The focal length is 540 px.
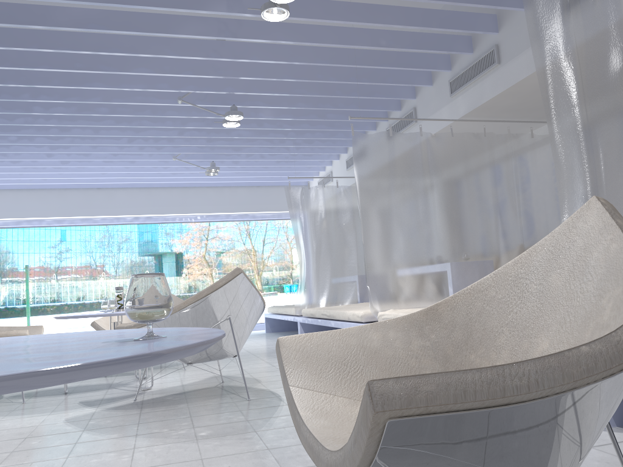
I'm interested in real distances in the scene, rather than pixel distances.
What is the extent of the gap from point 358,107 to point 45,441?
14.1ft

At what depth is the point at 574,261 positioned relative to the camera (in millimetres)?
1195

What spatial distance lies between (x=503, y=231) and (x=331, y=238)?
93.2 inches

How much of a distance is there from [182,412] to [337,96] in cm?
344

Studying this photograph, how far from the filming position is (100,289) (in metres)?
10.1

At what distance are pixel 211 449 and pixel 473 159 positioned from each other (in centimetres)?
345

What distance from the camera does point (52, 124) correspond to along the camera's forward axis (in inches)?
217

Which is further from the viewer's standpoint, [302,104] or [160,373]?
[302,104]

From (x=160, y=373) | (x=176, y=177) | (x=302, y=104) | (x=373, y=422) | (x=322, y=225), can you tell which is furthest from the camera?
(x=176, y=177)

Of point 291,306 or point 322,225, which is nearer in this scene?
point 322,225

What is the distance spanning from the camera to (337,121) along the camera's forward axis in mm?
6349

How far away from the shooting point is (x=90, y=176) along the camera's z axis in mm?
7863

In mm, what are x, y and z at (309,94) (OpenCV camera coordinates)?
(-20, -1330, 5163)

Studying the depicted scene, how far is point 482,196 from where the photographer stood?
4.62m

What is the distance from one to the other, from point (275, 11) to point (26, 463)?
104 inches

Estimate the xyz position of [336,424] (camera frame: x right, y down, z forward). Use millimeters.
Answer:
(53, 408, 1151)

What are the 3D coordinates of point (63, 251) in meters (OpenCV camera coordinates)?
(-4.58, 0.33, 9.96)

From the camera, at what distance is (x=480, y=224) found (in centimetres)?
461

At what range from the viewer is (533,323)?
4.01 ft

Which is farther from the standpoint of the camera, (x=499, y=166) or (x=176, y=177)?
(x=176, y=177)

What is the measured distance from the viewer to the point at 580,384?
2.25 ft

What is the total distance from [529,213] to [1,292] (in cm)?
897

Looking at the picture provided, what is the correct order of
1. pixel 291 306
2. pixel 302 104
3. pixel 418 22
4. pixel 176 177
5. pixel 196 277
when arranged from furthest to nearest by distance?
pixel 196 277 > pixel 176 177 > pixel 291 306 > pixel 302 104 > pixel 418 22
